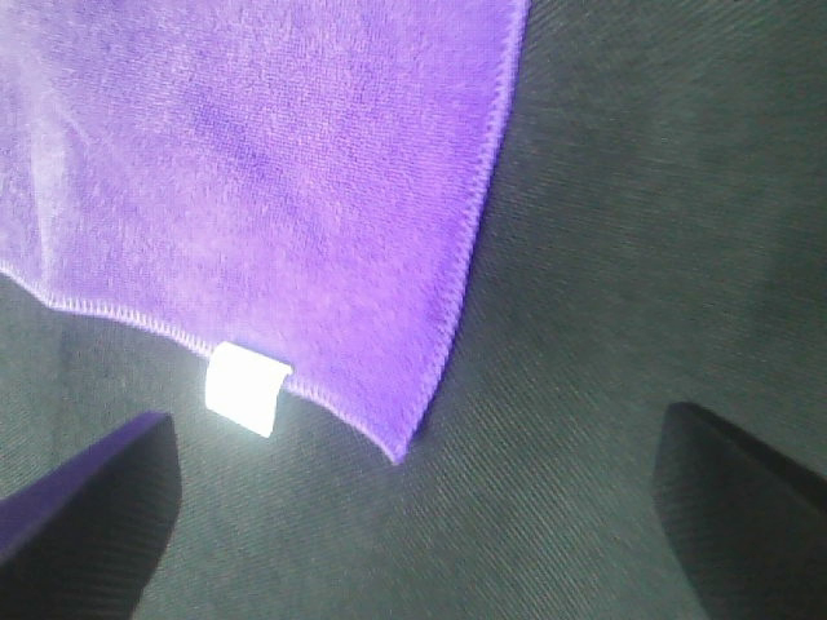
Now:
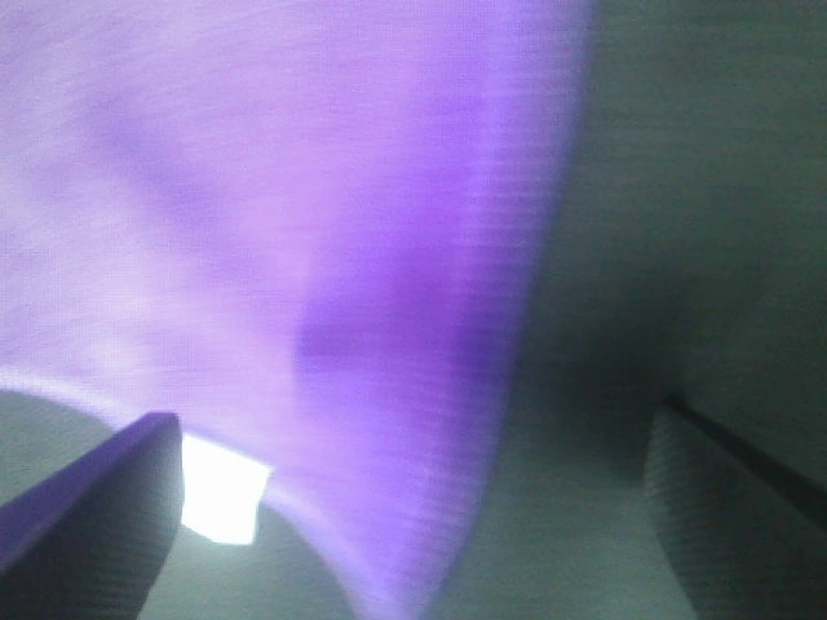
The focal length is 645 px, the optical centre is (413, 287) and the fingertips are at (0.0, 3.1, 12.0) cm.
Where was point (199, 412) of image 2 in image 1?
[243, 329]
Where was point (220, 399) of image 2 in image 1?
[259, 317]
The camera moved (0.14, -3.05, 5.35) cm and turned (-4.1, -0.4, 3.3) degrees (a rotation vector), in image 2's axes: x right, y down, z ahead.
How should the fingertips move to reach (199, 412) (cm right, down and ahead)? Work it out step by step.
Same point in image 1: (243, 329)
Lens distortion: small
Without the rotation = (243, 329) rotated by (4.1, 0.4, -3.3) degrees = (250, 292)
Shift in y = 292 - 412 = -120 px
Pixels from centre = 292 - 287 = 5 px
Depth = (focal length · move down - pixels from centre · move ahead) / shift = (645 · (-3.05) - 5 · 5.35) / (-120) = (-1967.25 - 26.75) / (-120) = -1994 / (-120) = 16.6 cm
Right of the camera = (x - centre x) · depth / focal length = (199 - 413) · 16.6 / 645 = -5.5 cm
Down from the camera = (y - centre y) · depth / focal length = (412 - 287) · 16.6 / 645 = 3.2 cm
From the fingertips = (right, down, depth) - fingertips = (-5.5, 3.2, 16.6) - (0.0, 3.1, 12.0) = (-5.5, 0.1, 4.6) cm
Between the fingers? no
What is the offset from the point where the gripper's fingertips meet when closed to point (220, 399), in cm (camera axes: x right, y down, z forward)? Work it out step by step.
Same point in image 1: (259, 317)
Lens distortion: small
Without the rotation = (259, 317) rotated by (4.1, 0.4, -3.3) degrees = (265, 279)
Shift in y = 279 - 399 = -120 px
Pixels from centre = 279 - 287 = -8 px
Depth = (focal length · move down - pixels from centre · move ahead) / shift = (645 · (-3.05) - (-8) · 5.35) / (-120) = (-1967.25 - (-42.8)) / (-120) = -1924.45 / (-120) = 16.0 cm
Right of the camera = (x - centre x) · depth / focal length = (220 - 413) · 16.0 / 645 = -4.8 cm
Down from the camera = (y - centre y) · depth / focal length = (399 - 287) · 16.0 / 645 = 2.8 cm
From the fingertips = (right, down, depth) - fingertips = (-4.8, 2.8, 16.0) - (0.0, 3.1, 12.0) = (-4.8, -0.3, 4.0) cm
Between the fingers? no
